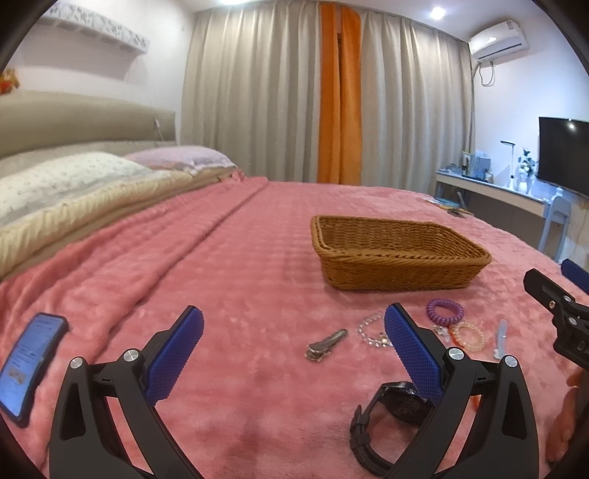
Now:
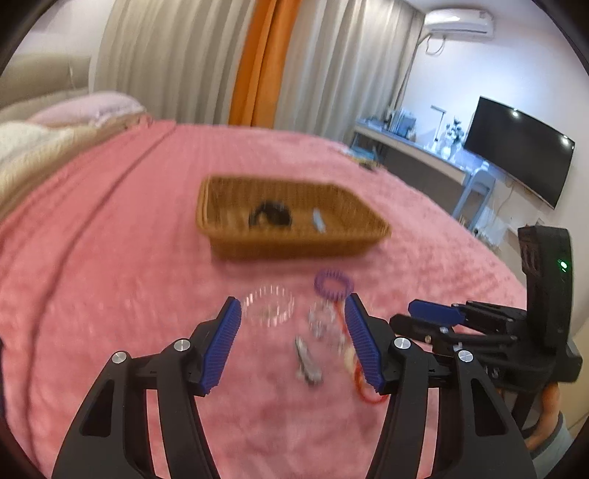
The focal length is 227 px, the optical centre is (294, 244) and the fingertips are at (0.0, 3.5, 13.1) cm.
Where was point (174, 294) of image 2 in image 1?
[287, 316]
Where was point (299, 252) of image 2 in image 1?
[408, 284]
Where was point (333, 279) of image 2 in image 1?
[443, 307]
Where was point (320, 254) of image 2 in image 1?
[428, 286]
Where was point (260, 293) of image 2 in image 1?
[375, 318]
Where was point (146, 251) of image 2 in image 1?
[255, 278]
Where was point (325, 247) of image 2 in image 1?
[432, 278]
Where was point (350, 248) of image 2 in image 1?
[454, 279]
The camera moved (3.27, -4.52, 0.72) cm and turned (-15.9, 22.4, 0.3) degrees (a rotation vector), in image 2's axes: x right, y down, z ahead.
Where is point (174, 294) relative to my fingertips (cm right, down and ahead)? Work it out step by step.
In image 1: (287, 316)
Lens distortion: too large to triangulate
Depth: about 22.8 cm
Right of the camera: about -13.6 cm
Down from the camera: about 5.7 cm
From the fingertips = (right, down, depth) - fingertips = (-13.6, 5.7, 22.8) - (0.0, 3.5, 13.1) = (-13.6, 2.2, 9.7) cm
Between the fingers? no
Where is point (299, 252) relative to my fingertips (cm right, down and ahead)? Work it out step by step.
In image 1: (408, 284)
Lens distortion: too large to triangulate
Depth: about 31.4 cm
Right of the camera = (x - centre x) * depth / focal length = (299 - 294) * 31.4 / 227 = 0.7 cm
Down from the camera = (y - centre y) * depth / focal length = (252 - 244) * 31.4 / 227 = 1.1 cm
From the fingertips = (right, down, depth) - fingertips = (0.7, 1.1, 31.4) - (0.0, 3.5, 13.1) = (0.7, -2.4, 18.3) cm
Between the fingers? no
